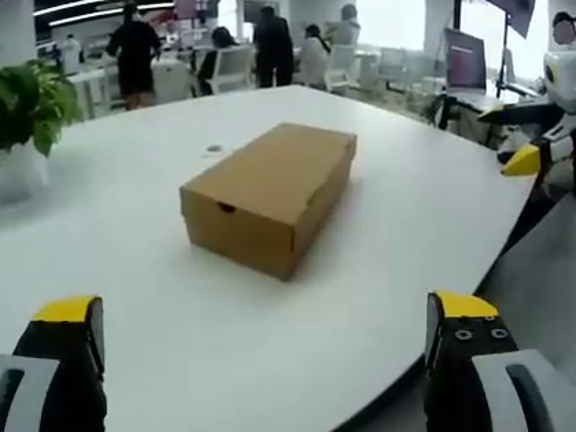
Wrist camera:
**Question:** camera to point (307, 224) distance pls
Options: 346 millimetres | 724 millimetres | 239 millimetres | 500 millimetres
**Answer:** 346 millimetres

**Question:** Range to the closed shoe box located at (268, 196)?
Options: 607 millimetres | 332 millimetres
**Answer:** 332 millimetres

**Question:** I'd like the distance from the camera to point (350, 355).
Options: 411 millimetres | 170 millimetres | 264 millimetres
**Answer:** 264 millimetres

